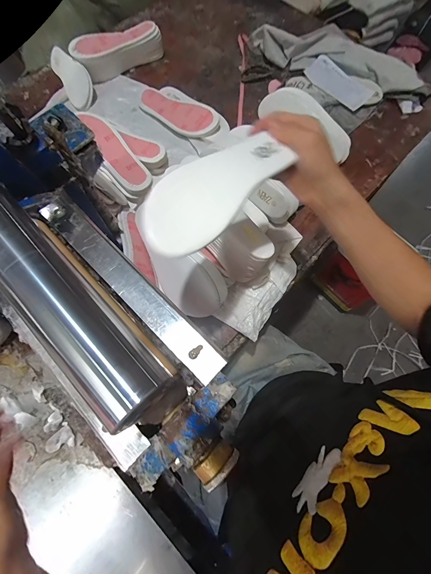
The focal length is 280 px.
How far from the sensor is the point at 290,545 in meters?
0.227

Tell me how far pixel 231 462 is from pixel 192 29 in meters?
1.090

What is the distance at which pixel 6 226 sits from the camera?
0.784 ft

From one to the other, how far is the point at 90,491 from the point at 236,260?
45.7 cm

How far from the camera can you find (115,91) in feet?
2.396

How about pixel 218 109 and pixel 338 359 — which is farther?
pixel 338 359

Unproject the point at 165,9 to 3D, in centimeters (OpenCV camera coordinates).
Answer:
(-15.8, -86.7, 86.8)

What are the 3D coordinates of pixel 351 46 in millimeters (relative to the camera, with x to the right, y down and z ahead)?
(360, -636, 734)

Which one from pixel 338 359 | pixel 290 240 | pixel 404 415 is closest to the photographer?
pixel 404 415

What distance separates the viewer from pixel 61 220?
1.029ft

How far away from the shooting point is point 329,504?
0.223 meters

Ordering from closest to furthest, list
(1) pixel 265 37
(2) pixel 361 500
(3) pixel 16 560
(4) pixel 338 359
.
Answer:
(2) pixel 361 500 → (3) pixel 16 560 → (1) pixel 265 37 → (4) pixel 338 359

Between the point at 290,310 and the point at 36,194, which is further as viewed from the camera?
the point at 290,310

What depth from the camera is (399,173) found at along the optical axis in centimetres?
181.3

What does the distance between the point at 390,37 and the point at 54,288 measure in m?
2.894

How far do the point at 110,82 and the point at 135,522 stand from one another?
98.3cm

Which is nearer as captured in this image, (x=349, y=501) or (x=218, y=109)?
(x=349, y=501)

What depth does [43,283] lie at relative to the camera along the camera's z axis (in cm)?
21.7

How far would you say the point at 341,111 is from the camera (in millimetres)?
706

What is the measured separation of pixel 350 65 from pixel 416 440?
2.913 ft

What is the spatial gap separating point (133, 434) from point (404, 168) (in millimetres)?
2218

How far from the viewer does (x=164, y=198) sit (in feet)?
0.957

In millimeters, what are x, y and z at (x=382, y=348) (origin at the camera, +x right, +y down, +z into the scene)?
(769, 283, 1280)
